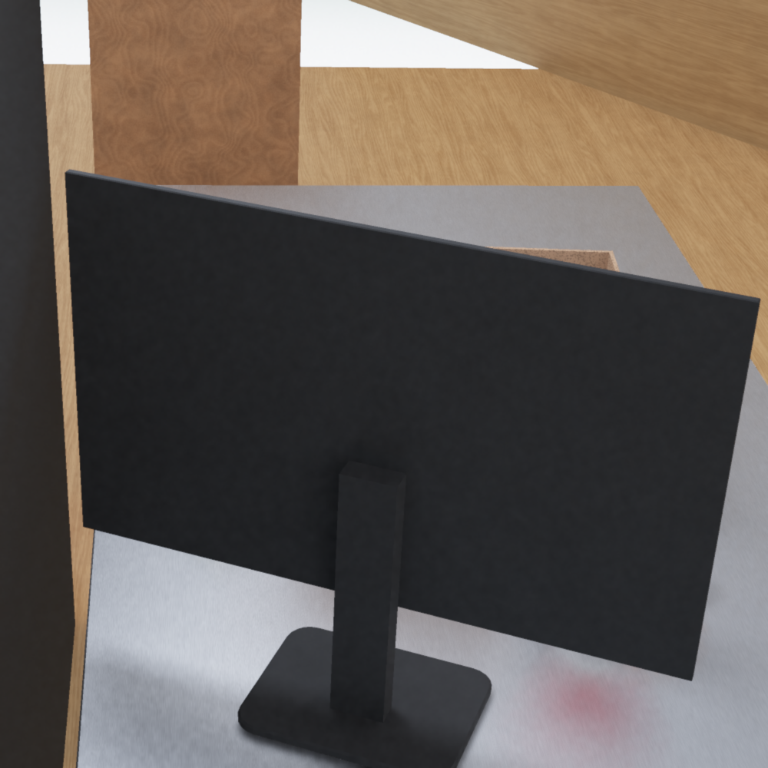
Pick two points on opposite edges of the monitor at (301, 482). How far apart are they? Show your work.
Actual size ≈ 61.2 cm
Opposite edges: (78, 441), (713, 560)
Apparent size = sqrt((713 - 78)^2 + (560 - 441)^2) = 646 px
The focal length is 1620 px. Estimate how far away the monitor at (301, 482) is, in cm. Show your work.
Depth = focal length * actual size / apparent size = 1620 * 61.2 / 646 = 153.5 cm
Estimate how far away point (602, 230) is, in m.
2.661
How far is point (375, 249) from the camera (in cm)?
136.3
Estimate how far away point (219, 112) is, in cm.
318.1
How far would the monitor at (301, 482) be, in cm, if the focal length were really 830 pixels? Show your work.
Depth = focal length * actual size / apparent size = 830 * 61.2 / 646 = 78.6 cm
